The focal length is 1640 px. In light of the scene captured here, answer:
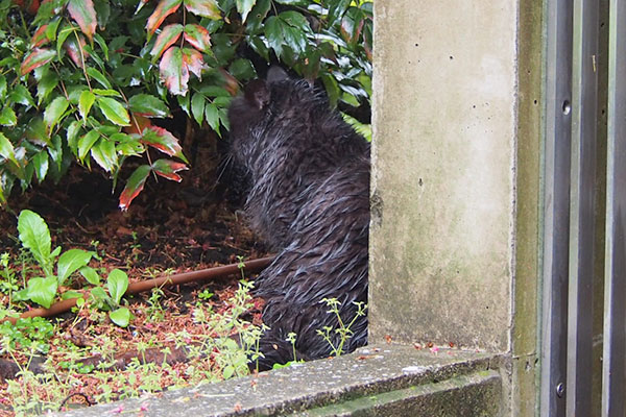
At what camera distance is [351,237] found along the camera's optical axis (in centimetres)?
662

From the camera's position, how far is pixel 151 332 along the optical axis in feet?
25.0

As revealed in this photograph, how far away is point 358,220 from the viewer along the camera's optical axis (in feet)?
21.7

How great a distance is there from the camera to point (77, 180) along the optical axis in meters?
9.80

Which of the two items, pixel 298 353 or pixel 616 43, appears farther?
pixel 298 353

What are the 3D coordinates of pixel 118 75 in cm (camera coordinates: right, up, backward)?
(-89, 61, -755)

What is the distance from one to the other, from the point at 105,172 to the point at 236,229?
1167mm

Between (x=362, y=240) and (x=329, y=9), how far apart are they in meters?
1.37

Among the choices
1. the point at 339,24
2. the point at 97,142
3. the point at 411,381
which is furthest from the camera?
the point at 339,24

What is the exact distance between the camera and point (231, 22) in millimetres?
8539

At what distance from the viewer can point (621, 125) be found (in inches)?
183

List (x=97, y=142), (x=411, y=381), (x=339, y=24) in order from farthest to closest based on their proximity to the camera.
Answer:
(x=339, y=24)
(x=97, y=142)
(x=411, y=381)

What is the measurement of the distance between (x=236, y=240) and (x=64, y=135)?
2177 mm

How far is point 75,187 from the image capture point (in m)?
9.84

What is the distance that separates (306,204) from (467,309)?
2654 mm

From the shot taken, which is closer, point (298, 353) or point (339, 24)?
point (298, 353)

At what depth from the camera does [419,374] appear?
441cm

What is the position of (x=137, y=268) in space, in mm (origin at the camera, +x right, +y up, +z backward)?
(-952, -325, -8891)

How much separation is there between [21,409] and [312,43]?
3983 mm

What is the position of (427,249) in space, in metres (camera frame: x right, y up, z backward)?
(0.35, -0.13, -5.00)

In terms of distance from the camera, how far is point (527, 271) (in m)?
4.71

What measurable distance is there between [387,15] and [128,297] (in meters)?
3.41

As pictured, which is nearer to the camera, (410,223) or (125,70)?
(410,223)
